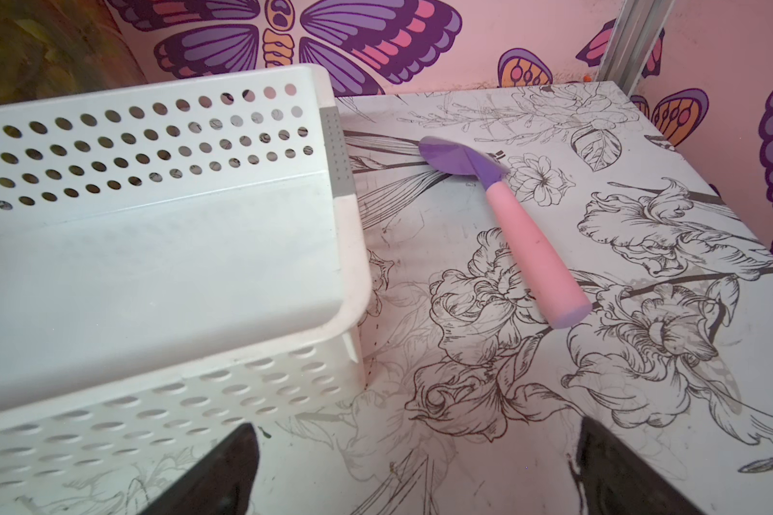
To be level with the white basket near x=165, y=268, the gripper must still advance 5.3 inches.
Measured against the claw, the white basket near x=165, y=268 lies left.
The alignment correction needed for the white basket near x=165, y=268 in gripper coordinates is 6.9 inches left and 0.8 inches down.
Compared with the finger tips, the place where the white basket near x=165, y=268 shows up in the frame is higher.
